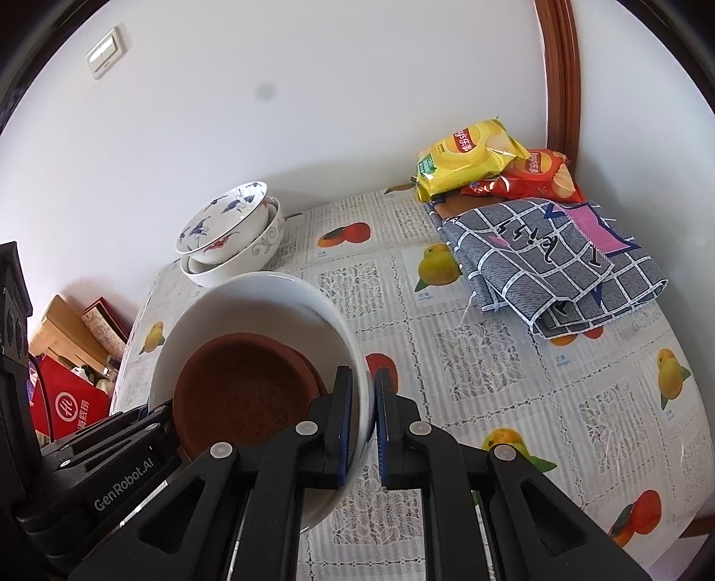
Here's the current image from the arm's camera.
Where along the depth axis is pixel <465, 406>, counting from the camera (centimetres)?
It's about 22.8 cm away.
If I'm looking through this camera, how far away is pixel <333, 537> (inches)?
The camera is 7.0 in from pixel <333, 537>.
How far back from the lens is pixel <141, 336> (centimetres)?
40.8 cm from the camera.
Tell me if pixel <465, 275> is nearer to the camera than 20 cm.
no
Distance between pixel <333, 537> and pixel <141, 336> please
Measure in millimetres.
Roughly 490 mm in a straight line.
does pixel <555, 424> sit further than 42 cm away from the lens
no
